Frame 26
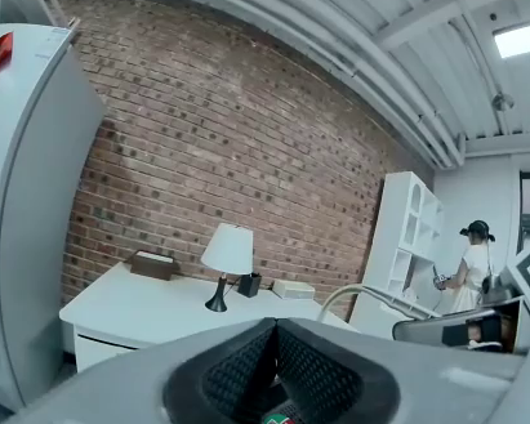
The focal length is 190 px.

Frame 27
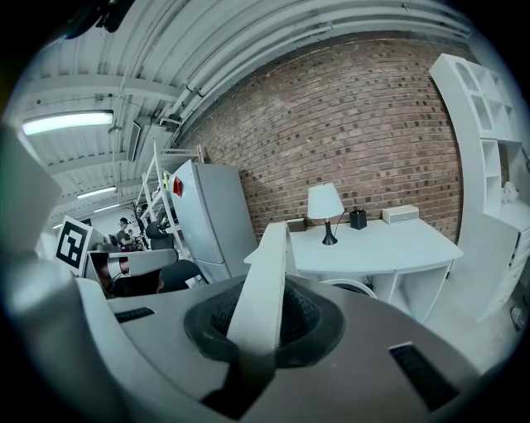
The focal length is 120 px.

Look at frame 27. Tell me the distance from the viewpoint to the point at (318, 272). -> That's 0.54 meters.
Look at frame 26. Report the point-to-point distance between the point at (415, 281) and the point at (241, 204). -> My estimate is 2.26 meters.
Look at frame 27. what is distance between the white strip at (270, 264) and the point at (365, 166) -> Estimated: 1.10 meters.
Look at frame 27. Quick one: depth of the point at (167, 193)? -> Maybe 1.15 meters.
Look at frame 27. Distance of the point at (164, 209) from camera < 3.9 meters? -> Yes
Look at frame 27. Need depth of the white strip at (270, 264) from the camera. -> Somewhere near 0.10 meters.
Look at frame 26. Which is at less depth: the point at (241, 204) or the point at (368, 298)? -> Pretty sure it's the point at (241, 204).
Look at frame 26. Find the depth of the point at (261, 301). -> Roughly 0.99 meters from the viewpoint.
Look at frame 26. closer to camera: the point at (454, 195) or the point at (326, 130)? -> The point at (326, 130) is nearer the lens.
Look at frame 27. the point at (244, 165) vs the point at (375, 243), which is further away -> The point at (244, 165) sits farther back.
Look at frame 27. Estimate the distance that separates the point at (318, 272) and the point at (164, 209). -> Roughly 2.51 meters in a straight line.
